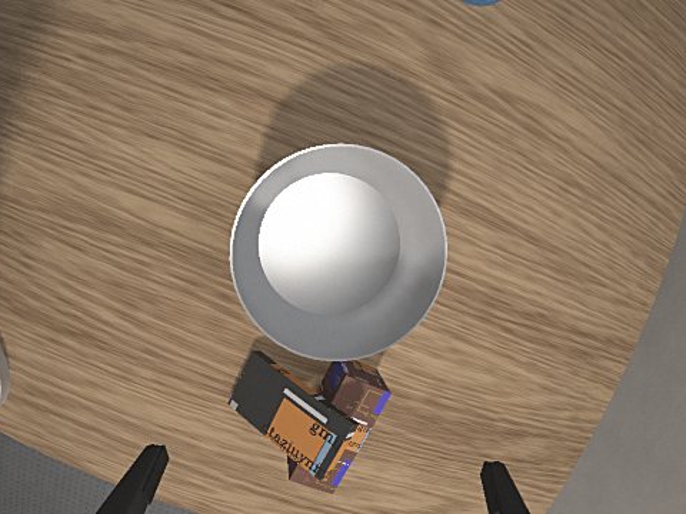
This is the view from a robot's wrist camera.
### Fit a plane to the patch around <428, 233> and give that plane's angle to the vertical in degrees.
approximately 11°

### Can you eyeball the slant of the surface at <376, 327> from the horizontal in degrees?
approximately 75°

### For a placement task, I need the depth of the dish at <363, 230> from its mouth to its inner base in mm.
approximately 56mm

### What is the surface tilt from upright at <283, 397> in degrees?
approximately 49°

